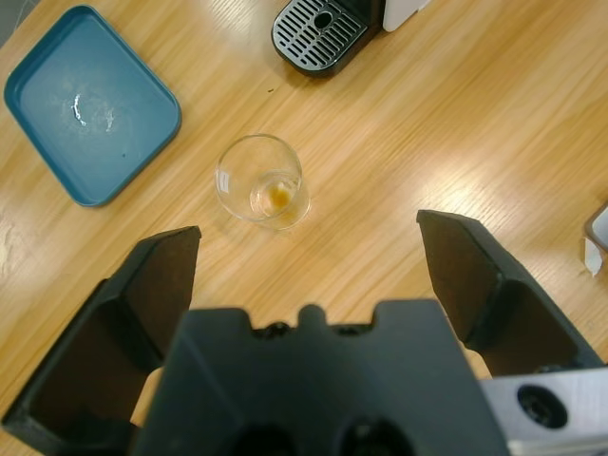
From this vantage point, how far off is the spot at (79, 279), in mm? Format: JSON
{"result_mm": 335}

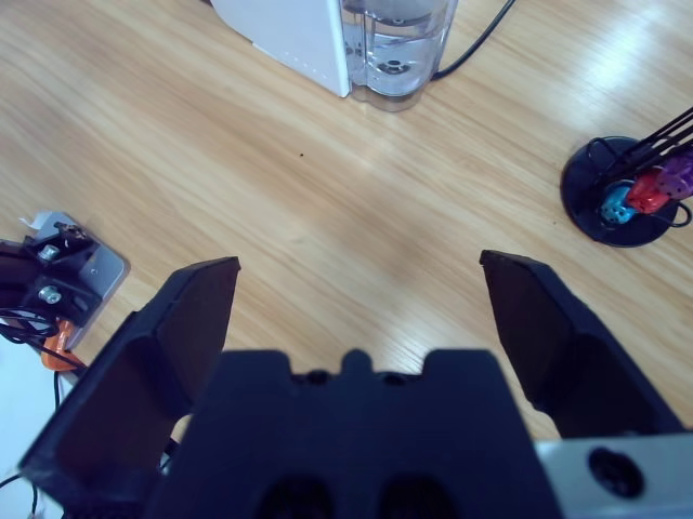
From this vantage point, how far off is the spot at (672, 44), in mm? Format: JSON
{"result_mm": 323}

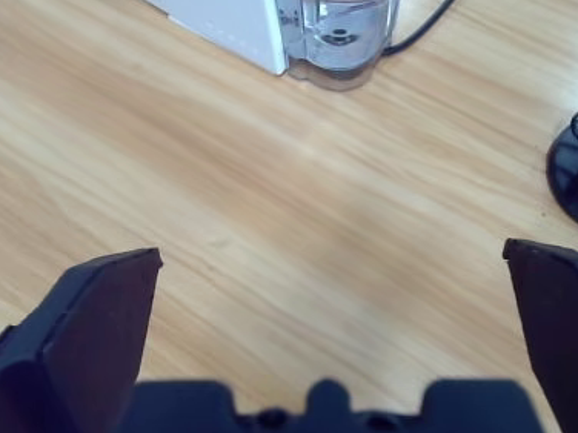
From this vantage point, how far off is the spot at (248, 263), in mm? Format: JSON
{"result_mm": 351}

